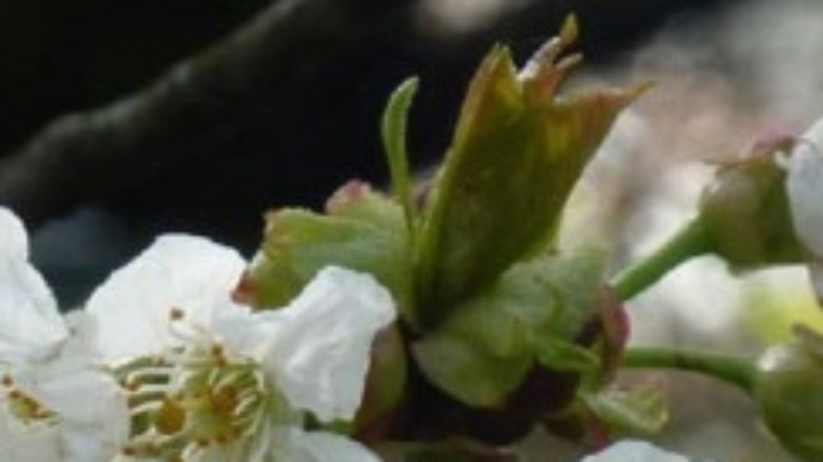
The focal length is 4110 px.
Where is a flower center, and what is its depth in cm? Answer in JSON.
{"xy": [200, 413], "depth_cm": 27.8}
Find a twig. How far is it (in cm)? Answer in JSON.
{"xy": [308, 21], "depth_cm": 41.5}
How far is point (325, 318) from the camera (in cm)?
27.0
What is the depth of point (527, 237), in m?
0.285
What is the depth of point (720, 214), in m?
0.305
